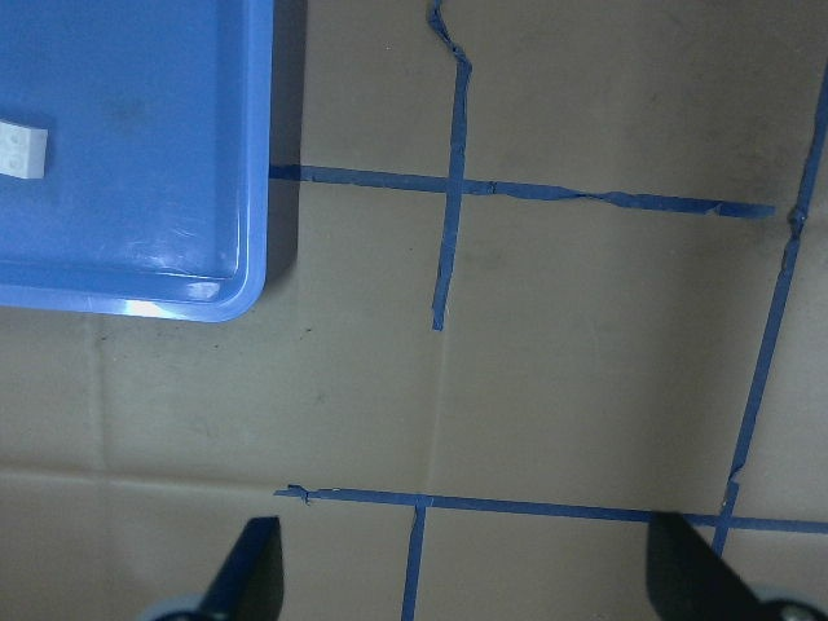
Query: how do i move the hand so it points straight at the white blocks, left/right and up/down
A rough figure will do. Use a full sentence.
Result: Move 10 in left and 5 in up to align with the white blocks.
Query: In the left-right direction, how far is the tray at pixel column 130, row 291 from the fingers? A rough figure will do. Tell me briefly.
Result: Around 8 in left.
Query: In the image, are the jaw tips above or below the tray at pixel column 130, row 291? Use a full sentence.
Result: In the image, the jaw tips are below the tray at pixel column 130, row 291.
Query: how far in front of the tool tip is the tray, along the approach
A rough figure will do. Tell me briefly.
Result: 10 in.
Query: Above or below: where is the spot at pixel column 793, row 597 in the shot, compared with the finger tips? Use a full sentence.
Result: In the shot, the spot at pixel column 793, row 597 is below the finger tips.
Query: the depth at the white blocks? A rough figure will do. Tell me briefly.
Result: The white blocks sit about 15 in away.
